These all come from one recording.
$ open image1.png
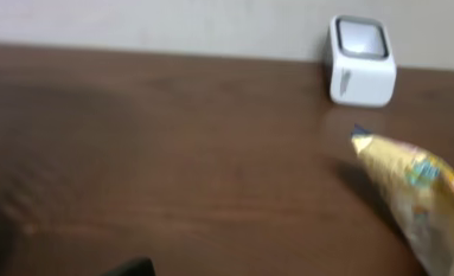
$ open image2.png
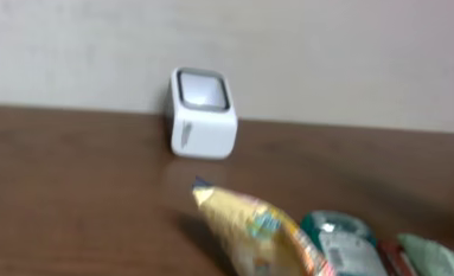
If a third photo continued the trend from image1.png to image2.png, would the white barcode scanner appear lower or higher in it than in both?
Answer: lower
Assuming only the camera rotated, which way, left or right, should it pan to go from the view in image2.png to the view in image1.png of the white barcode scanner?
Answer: left
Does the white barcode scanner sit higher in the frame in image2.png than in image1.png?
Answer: no
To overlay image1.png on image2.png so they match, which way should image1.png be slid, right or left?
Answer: left
